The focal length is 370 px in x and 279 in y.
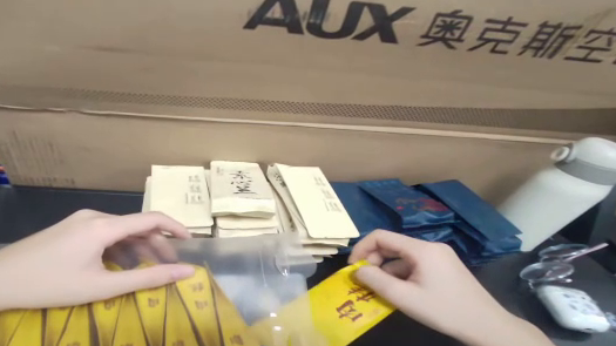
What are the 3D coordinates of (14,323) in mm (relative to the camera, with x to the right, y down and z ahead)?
(-175, 119, 182)

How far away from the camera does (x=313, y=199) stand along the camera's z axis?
366mm

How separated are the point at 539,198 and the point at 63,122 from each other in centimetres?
50.8

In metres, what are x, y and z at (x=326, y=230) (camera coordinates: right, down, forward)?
(0.016, 0.071, 0.338)

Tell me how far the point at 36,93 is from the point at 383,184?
0.381 meters

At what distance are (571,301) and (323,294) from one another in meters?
0.264

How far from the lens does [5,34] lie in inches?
10.68

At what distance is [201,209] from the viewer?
32.5 centimetres

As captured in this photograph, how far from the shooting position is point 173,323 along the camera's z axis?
211mm

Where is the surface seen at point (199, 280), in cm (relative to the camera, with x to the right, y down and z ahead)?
(-7.6, 10.1, 24.3)

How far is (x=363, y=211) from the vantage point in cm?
41.0

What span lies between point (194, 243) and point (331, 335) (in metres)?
0.152

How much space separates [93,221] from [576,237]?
0.590 m

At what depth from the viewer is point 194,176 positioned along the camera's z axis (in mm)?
372

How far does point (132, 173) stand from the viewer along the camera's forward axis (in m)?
0.399

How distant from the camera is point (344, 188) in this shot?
0.449 metres

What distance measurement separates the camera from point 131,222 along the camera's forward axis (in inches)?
8.82
